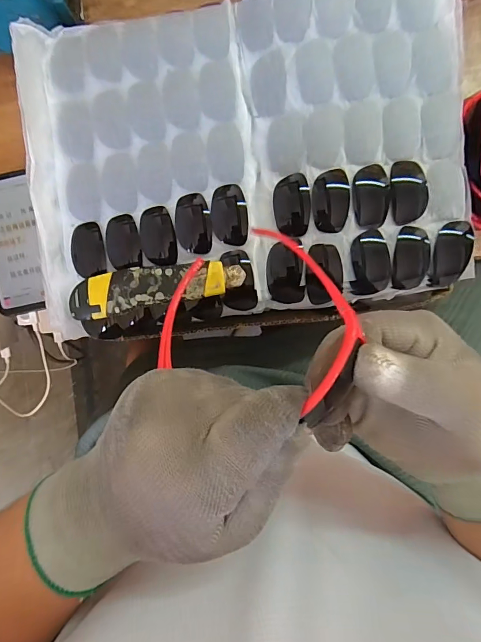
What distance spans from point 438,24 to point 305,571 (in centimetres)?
44.0

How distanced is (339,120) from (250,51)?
4.19 inches

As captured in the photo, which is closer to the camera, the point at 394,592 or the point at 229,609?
the point at 229,609

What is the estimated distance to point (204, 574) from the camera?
0.766ft

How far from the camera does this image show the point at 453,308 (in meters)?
0.449

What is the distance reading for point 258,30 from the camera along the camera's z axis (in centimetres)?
35.2

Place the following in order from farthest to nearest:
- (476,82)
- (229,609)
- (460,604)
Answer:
(476,82), (460,604), (229,609)

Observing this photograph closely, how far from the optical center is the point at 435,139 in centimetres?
35.9

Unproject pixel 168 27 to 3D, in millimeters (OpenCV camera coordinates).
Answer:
(-68, -274, 356)

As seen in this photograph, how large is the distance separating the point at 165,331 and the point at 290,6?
0.311m

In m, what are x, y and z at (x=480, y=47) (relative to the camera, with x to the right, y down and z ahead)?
(0.268, -0.309, 0.454)

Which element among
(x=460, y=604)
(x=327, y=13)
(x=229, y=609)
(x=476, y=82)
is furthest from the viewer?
(x=476, y=82)

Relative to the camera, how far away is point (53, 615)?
0.746ft

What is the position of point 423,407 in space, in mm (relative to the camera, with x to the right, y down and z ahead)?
(83, 40, 188)

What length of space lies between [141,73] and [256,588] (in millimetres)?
414

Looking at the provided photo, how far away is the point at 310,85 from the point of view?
351 mm

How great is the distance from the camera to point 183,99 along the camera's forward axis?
359 mm

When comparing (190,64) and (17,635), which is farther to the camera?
(190,64)

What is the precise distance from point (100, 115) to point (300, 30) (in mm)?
196

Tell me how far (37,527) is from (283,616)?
0.440 feet

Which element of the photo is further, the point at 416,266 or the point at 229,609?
the point at 416,266

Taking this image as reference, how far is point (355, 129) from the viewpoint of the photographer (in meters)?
0.354

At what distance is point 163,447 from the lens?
15.6 cm
